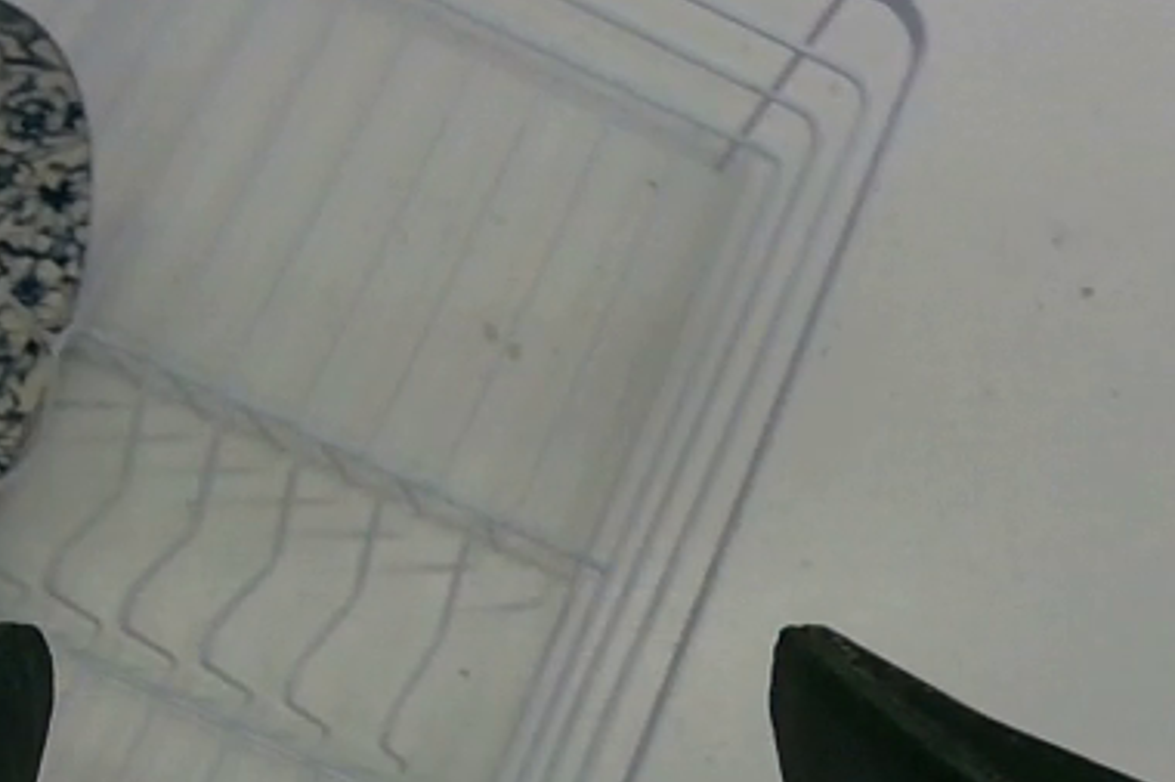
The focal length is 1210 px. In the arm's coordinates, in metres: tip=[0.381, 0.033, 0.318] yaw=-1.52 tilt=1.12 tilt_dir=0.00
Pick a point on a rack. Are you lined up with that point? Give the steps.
Rack: at (508, 468)
Going straight down, the gripper lands at: (350, 753)
Gap right in the picture ≈ 0.061 m
Gap up in the picture ≈ 0.111 m
Picture right, in the arm's axes = (cos(yaw), sin(yaw)) = (cos(-1.52), sin(-1.52)) = (0.051, -0.999)
Picture up, in the arm's axes = (-sin(yaw), cos(yaw)) = (0.999, 0.051)
Move = gap right × picture right + gap up × picture up = 0.061 × (0.051, -0.999) + 0.111 × (0.999, 0.051) = (0.114, -0.055) m
New position = tip + move = (0.381, 0.033) + (0.114, -0.055) = (0.495, -0.022) m
Length of the move = √(0.114² + (-0.055)²) = 0.127 m
Lined up (within 0.02 m)? 0.127 ≥ 0.02, so no
